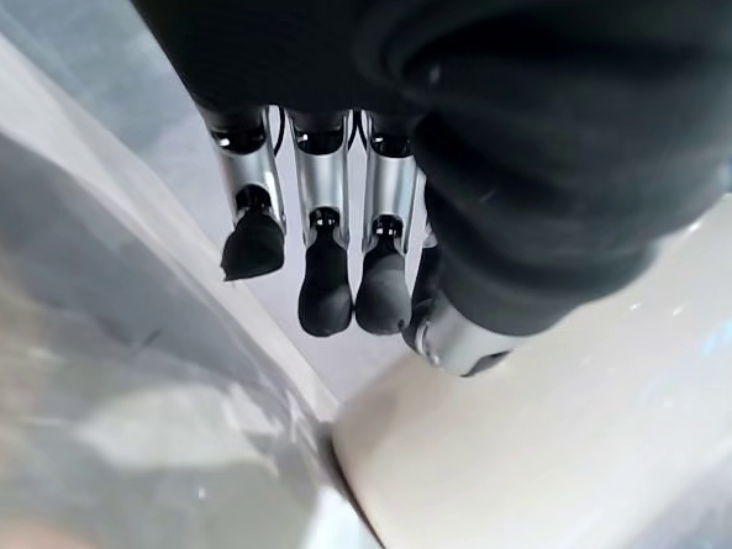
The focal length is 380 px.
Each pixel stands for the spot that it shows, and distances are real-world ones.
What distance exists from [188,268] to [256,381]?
55mm

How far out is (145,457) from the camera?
7.0 cm

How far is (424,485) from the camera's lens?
0.430 ft

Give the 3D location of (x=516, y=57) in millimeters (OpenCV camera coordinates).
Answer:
(18, -26, 48)

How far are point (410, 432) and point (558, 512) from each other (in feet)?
0.18

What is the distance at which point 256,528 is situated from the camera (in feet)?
0.29

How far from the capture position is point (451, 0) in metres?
0.05

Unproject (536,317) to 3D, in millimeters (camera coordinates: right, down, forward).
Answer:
(34, 9, 78)

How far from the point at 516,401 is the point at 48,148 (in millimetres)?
173

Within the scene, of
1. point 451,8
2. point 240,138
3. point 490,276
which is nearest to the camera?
point 451,8

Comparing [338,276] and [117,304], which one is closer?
[117,304]

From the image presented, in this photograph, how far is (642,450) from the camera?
0.457ft

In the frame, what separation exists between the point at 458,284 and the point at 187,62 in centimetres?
6.4

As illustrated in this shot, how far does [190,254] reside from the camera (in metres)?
0.17

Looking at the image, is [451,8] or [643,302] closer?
[451,8]

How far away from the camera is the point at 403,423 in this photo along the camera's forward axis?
142 mm

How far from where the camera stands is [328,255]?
151mm

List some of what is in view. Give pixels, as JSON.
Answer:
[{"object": "cream cup", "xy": [579, 466]}]
